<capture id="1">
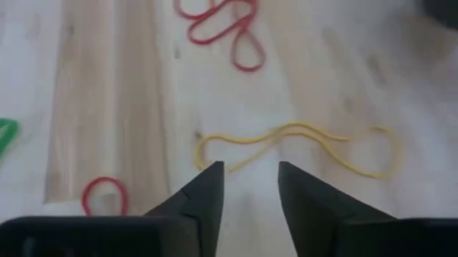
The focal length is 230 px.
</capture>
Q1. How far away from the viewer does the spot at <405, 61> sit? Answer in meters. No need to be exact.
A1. 0.20

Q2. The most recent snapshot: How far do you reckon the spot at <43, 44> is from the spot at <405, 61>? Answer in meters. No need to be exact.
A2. 0.31

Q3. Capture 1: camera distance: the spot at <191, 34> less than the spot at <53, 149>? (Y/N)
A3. N

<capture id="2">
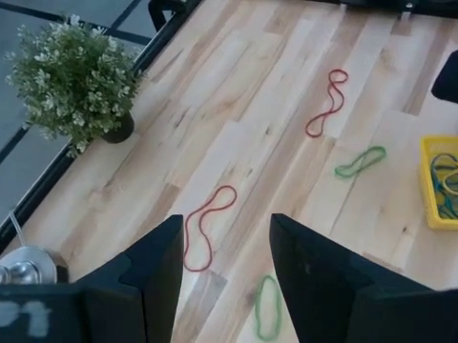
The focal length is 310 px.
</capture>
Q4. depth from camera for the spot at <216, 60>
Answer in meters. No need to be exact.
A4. 0.61

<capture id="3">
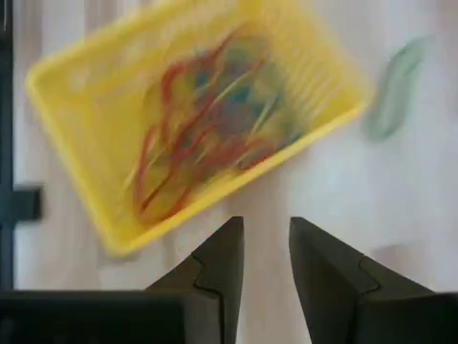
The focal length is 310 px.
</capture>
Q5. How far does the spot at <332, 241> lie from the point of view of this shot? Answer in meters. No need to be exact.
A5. 0.08

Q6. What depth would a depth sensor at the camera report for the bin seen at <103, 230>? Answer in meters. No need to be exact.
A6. 0.15

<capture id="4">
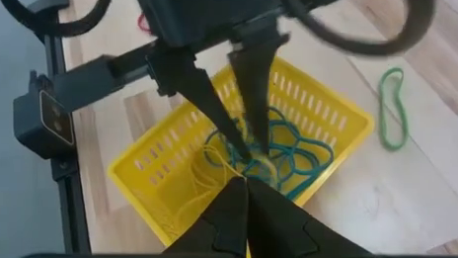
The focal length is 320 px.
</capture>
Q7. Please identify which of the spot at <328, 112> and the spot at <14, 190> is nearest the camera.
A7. spot at <328, 112>

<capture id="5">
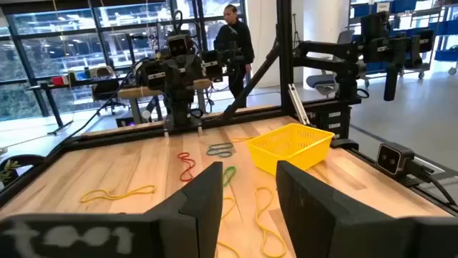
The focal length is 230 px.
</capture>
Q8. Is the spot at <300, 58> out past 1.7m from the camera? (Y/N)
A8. N

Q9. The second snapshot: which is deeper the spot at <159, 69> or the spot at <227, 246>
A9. spot at <159, 69>

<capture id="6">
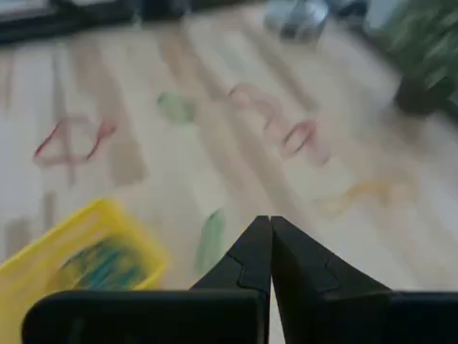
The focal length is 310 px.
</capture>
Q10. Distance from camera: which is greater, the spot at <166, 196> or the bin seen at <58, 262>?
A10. spot at <166, 196>

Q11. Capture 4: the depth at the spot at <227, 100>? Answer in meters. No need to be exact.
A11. 0.27

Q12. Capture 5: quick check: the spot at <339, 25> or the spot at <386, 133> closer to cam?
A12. spot at <386, 133>

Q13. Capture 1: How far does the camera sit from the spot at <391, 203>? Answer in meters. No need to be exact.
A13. 0.16

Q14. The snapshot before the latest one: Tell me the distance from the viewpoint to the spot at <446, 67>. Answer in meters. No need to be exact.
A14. 4.00

